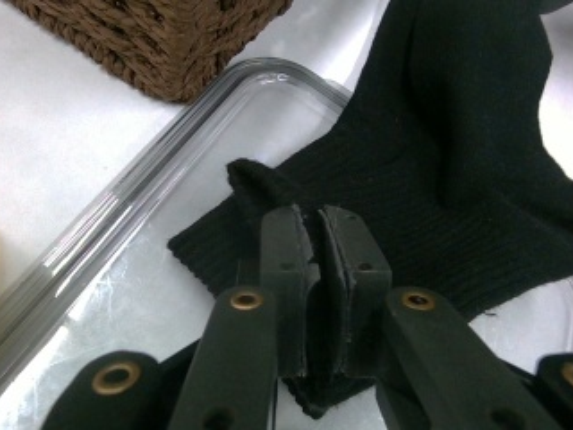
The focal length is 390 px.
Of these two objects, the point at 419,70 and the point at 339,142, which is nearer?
the point at 339,142

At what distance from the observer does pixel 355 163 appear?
0.163m

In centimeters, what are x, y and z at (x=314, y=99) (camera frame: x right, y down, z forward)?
(1.3, -5.3, 17.8)

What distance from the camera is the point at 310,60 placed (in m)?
0.190

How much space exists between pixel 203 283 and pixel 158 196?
39mm

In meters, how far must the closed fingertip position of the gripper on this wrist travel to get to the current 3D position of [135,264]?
0.057

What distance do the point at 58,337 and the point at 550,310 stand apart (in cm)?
19.7

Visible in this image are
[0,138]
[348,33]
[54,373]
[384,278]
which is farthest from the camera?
[348,33]

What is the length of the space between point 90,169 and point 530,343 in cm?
18.9

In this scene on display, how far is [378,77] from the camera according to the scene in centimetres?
18.8

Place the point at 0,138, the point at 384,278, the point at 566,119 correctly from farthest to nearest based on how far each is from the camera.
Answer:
the point at 566,119 → the point at 0,138 → the point at 384,278

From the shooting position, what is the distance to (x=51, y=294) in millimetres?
114

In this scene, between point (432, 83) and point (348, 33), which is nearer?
point (432, 83)

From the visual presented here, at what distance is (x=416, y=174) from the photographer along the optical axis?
17.1cm

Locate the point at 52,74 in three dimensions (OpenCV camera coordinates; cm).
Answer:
(-8.8, -5.3, 14.2)

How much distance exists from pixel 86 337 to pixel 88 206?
0.043 metres

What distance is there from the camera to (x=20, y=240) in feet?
0.385

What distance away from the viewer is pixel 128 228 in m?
0.129

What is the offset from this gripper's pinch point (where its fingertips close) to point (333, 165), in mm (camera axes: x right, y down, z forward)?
(14, -28, 45)

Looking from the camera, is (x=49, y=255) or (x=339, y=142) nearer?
(x=49, y=255)

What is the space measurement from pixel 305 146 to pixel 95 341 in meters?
0.105

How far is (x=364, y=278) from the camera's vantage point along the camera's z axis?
7.5 cm

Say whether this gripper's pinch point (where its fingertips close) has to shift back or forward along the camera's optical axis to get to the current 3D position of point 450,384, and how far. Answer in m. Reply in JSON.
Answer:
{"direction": "back", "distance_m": 0.060}

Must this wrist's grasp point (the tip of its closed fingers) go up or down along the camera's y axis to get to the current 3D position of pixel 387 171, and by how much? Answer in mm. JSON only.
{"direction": "up", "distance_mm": 26}

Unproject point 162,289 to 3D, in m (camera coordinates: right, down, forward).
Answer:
(-0.041, 0.024, 0.126)

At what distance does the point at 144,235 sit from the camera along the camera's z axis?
0.428ft

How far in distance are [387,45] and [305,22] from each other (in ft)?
0.142
